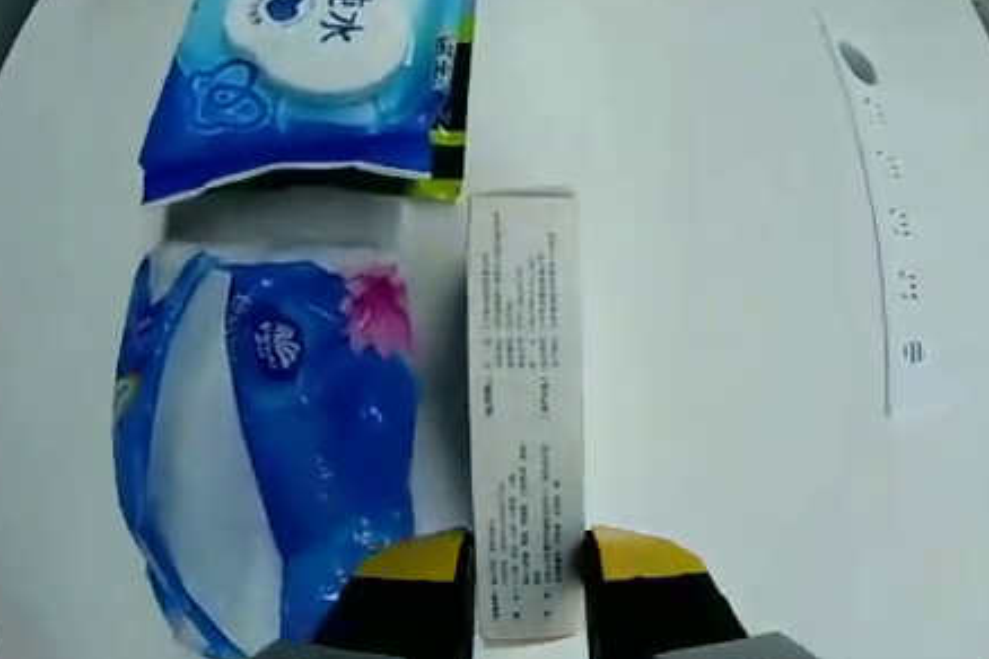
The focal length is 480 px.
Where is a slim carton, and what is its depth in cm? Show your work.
Pixel: (527, 411)
Edges: (470, 417), (583, 417)
Apparent span = 583 − 470 = 113 px
Physical span ≈ 2.7 cm
Distance from the camera = focal length × physical span ÷ apparent span = 480 × 2.7 ÷ 113 = 11.5 cm
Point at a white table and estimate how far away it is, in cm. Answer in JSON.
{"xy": [753, 242], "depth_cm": 20.5}
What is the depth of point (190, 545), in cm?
8.7
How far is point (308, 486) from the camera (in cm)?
10.4
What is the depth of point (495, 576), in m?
0.102
